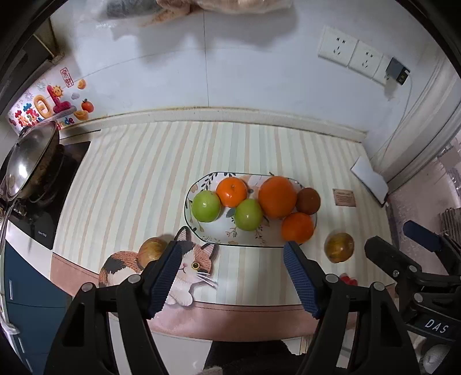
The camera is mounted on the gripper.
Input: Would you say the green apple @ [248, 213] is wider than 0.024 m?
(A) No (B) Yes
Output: (B)
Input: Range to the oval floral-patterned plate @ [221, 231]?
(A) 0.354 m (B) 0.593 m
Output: (A)
